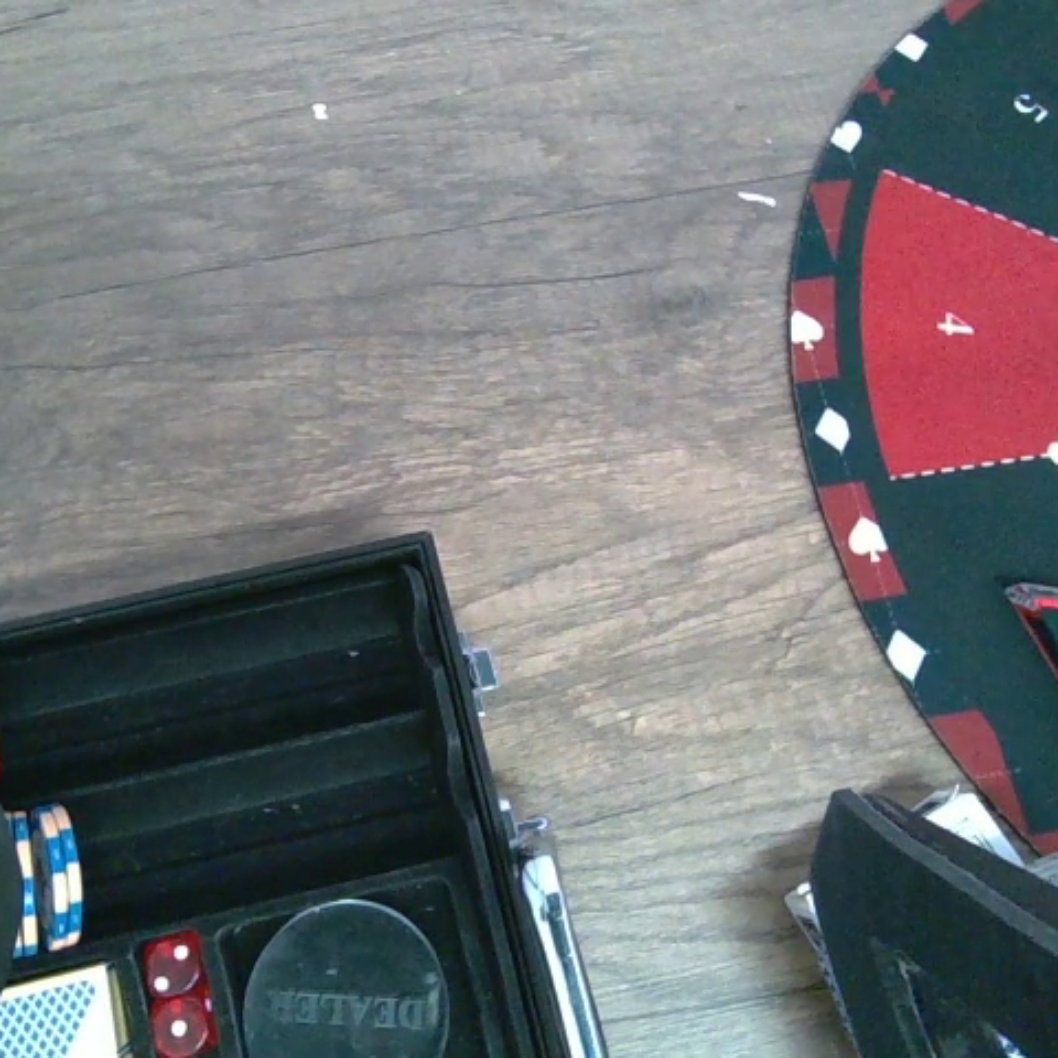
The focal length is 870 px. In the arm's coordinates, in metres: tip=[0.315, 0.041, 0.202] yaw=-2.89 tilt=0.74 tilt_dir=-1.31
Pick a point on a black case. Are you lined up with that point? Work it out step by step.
Black case: pixel (254, 739)
Where the gripper would land if it went straight down: (422, 825)
Gap right in the image ≈ -0.054 m
Gap up in the image ≈ 0.026 m
Image right, in the arm's axes = (cos(yaw), sin(yaw)) = (cos(-2.89), sin(-2.89)) = (-0.969, -0.249)
Image up, in the arm's axes = (-sin(yaw), cos(yaw)) = (0.249, -0.969)
Move = gap right · image right + gap up · image up = -0.054 · (-0.969, -0.249) + 0.026 · (0.249, -0.969) = (0.059, -0.012) m
Target = tip + move = (0.315, 0.041) + (0.059, -0.012) = (0.374, 0.029) m
Length of the move = √(0.059² + (-0.012)²) = 0.060 m
Lined up (within 0.02 m)? 0.060 ≥ 0.02, so no
